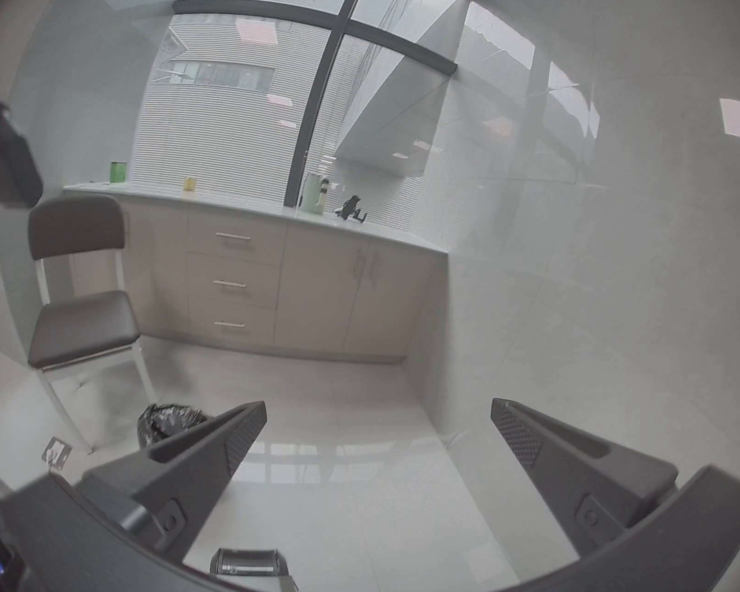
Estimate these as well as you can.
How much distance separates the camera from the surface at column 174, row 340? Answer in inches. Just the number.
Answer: 44.2
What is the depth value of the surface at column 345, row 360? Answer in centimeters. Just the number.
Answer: 142.9
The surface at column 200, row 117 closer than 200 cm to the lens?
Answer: Yes.
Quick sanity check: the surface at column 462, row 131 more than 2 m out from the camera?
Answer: No.
